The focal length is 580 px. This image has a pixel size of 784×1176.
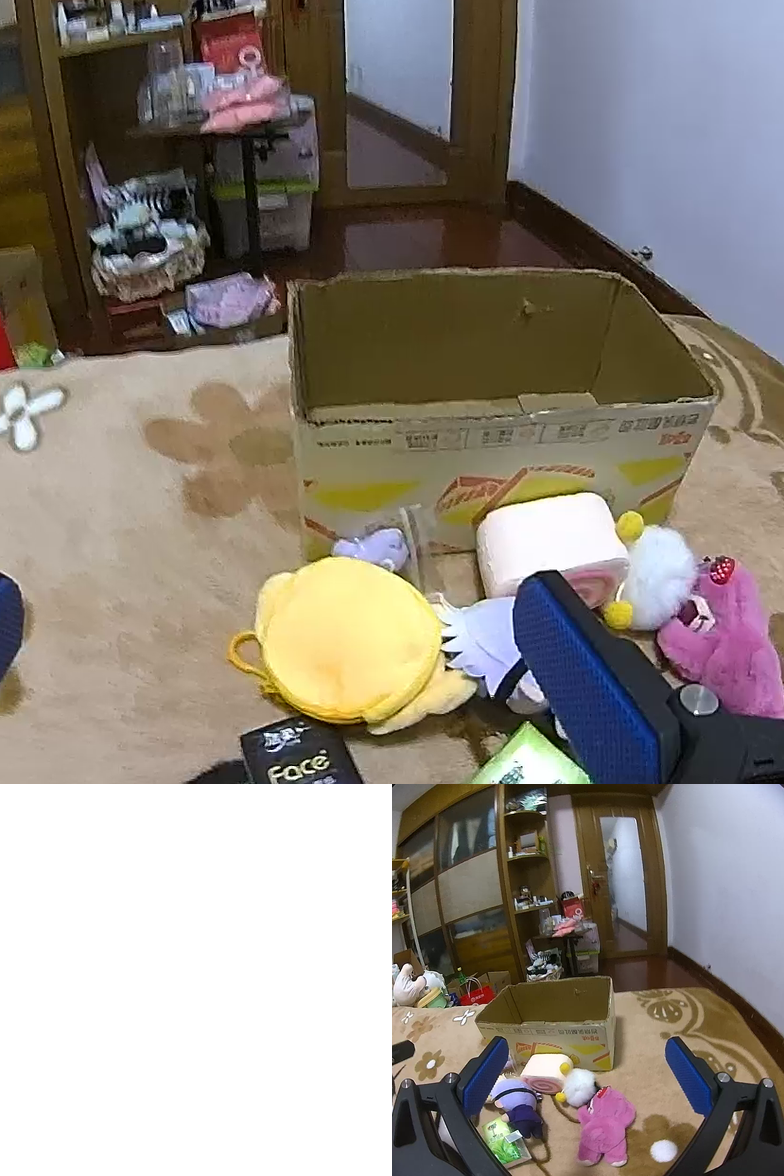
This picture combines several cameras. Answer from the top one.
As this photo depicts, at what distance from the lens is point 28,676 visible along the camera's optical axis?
0.24 meters

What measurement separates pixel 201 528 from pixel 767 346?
4.609 feet

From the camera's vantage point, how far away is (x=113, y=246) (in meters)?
1.20

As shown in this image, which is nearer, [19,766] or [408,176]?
[19,766]

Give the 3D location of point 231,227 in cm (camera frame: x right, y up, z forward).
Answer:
(-43.9, 46.5, 155.4)

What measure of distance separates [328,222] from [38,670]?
1.86 metres

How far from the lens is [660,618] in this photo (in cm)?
28.3

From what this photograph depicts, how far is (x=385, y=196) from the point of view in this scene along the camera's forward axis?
2.12 metres

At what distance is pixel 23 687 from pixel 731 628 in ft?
1.26

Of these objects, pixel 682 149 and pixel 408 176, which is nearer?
pixel 682 149

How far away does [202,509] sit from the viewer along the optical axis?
0.35 m

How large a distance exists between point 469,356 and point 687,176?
135.4 cm

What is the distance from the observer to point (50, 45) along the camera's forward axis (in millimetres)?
924

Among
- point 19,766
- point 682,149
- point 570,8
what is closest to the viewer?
point 19,766

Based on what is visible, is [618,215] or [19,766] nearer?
[19,766]

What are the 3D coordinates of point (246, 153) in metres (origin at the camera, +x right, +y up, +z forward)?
(-0.312, 0.547, 1.223)

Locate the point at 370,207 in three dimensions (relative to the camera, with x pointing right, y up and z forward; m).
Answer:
(-0.064, 0.692, 2.115)

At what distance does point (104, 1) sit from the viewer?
3.547 feet

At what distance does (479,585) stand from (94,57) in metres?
1.45

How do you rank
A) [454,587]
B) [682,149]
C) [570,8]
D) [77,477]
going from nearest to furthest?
[454,587] < [77,477] < [682,149] < [570,8]

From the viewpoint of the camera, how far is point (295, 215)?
1606 millimetres

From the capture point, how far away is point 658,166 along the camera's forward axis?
4.851 feet

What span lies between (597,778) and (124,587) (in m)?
0.30
